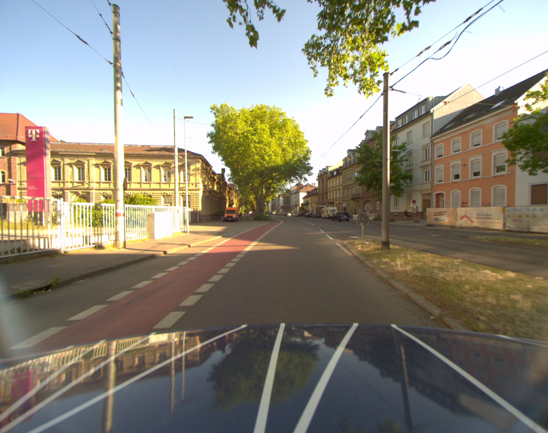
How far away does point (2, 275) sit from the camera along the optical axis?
19.8ft

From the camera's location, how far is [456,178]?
2614 cm

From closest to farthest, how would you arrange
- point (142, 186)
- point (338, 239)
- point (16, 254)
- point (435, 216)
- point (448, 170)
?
point (16, 254), point (338, 239), point (435, 216), point (448, 170), point (142, 186)

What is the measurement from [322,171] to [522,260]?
72.9 m

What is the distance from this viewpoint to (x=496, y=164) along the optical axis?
21.3m

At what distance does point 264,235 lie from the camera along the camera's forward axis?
51.6ft

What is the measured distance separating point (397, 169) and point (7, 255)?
34.2 metres

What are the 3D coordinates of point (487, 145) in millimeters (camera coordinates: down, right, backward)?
(-7586, 22743, -21916)

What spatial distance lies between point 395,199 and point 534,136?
24602 mm

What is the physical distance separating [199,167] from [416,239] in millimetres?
30238

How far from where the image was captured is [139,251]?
971 cm

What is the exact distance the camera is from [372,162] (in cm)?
3103

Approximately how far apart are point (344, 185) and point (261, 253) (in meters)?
53.0

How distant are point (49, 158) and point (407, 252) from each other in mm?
20372

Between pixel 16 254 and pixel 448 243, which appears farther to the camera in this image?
pixel 448 243

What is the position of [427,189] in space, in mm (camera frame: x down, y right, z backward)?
(-3796, 21770, -29540)

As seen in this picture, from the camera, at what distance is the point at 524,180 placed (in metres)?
18.8

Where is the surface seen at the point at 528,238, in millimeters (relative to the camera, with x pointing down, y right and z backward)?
(1366, 16044, -12868)

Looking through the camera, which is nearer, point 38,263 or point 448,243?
point 38,263

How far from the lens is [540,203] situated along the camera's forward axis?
700 inches

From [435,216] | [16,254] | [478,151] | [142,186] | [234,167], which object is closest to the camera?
[16,254]

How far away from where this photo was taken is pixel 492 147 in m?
21.4

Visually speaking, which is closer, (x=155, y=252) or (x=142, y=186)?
(x=155, y=252)
